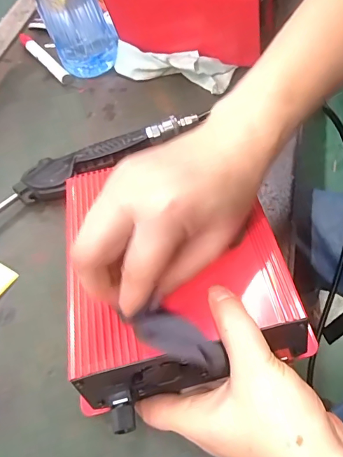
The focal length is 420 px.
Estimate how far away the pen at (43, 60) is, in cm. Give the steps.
Edges: (20, 34), (69, 82)
Physical size across the line of sight ≈ 9.0 cm
Apparent size = √((69 − 20)² + (82 − 34)²) = 69 px
Depth = focal length × physical size / apparent size = 420 × 9.0 / 69 = 54.8 cm
